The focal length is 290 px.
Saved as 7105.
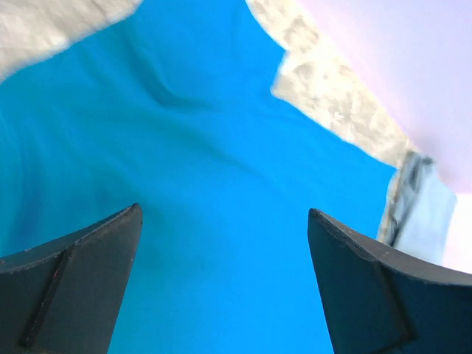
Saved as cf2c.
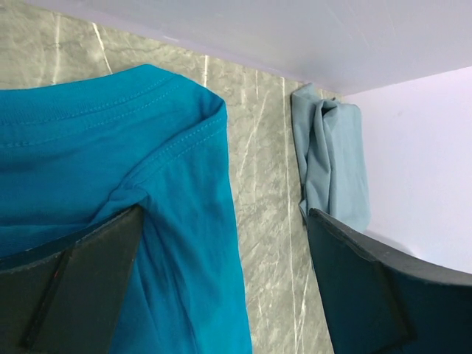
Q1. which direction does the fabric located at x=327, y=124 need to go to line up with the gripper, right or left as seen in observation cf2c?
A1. left

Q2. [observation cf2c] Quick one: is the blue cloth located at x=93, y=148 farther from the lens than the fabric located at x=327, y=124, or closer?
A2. closer

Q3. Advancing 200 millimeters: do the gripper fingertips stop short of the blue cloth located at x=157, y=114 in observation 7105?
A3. no

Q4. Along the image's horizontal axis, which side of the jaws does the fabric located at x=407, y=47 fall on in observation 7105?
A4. right

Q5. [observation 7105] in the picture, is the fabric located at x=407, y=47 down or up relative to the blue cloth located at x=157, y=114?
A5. up

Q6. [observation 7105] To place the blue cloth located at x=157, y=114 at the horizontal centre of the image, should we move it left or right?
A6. right

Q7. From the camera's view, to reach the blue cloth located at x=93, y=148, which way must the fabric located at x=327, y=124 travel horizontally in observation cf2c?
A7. left

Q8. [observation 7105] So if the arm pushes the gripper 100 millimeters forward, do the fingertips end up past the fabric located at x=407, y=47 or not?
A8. no

